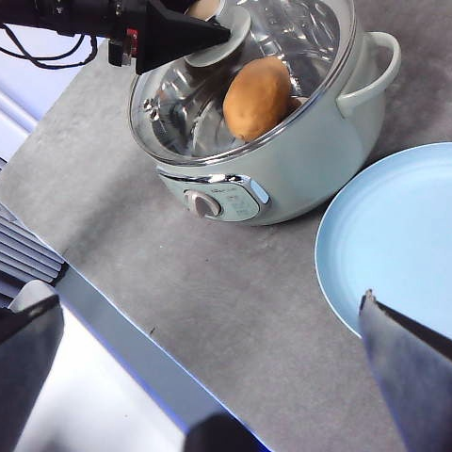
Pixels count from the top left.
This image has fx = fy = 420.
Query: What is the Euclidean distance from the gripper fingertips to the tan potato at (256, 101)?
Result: 336 millimetres
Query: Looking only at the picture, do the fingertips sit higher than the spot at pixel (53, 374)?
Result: yes
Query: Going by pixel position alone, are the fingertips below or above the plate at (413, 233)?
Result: below
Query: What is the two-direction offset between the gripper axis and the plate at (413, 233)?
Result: right: 180 millimetres, then down: 73 millimetres
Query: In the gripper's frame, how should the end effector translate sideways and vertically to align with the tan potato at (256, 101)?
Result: right: 45 millimetres, then up: 33 millimetres
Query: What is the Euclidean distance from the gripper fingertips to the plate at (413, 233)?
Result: 307 millimetres
